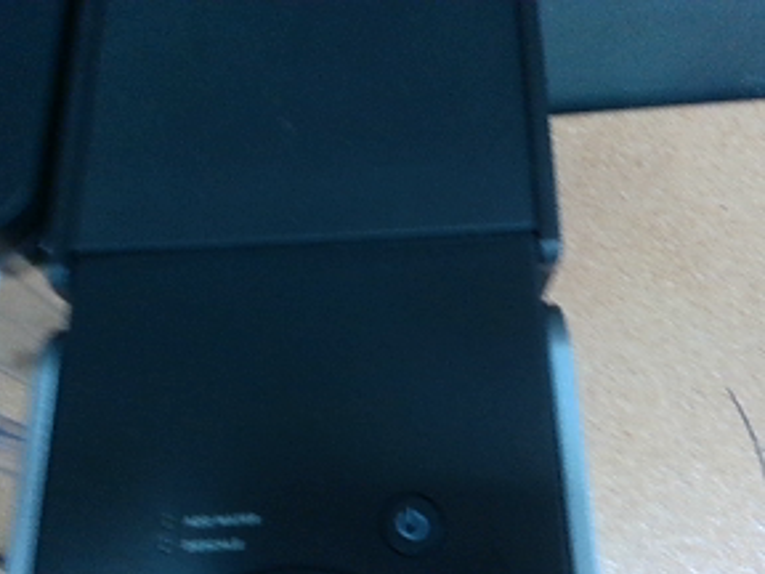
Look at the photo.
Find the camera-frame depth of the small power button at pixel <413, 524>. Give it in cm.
16.3 centimeters
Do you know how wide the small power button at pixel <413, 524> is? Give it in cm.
1.1 centimeters
